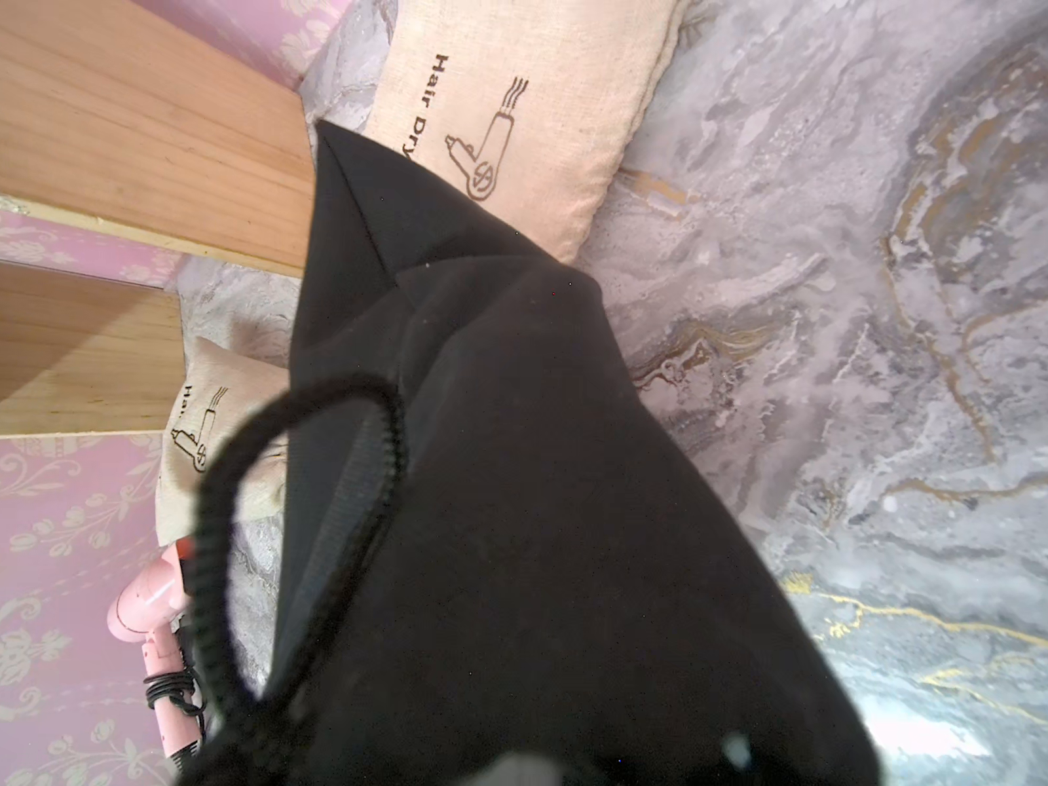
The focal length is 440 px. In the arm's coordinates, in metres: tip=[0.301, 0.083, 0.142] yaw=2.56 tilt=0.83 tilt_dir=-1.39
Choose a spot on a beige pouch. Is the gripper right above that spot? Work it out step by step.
Beige pouch: at (513, 91)
Going straight down, the gripper lands at: (700, 532)
Gap right in the image ≈ -0.102 m
Gap up in the image ≈ 0.238 m
Image right, in the arm's axes = (cos(yaw), sin(yaw)) = (cos(2.56), sin(2.56)) = (-0.836, 0.549)
Image up, in the arm's axes = (-sin(yaw), cos(yaw)) = (-0.549, -0.836)
Move = gap right × image right + gap up × image up = -0.102 × (-0.836, 0.549) + 0.238 × (-0.549, -0.836) = (-0.045, -0.255) m
Goal = tip + move = (0.301, 0.083) + (-0.045, -0.255) = (0.256, -0.172) m
Length of the move = √((-0.045)² + (-0.255)²) = 0.259 m
Lined up (within 0.02 m)? 0.259 ≥ 0.02, so no
